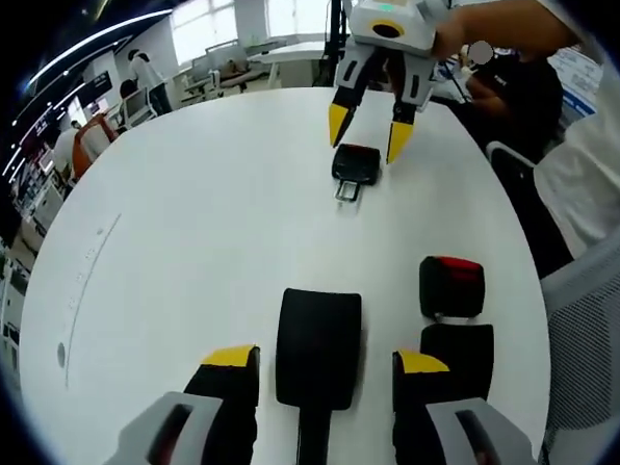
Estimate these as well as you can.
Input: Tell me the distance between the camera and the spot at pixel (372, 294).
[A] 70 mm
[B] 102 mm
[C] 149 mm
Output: [C]
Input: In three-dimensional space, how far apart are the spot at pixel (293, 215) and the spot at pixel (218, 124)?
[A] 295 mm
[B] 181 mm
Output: [A]
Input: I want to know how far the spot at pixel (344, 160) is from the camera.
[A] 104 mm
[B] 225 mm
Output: [B]
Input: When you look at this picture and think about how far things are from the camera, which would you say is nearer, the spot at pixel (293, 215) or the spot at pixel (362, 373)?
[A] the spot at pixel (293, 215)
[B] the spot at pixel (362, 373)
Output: [B]
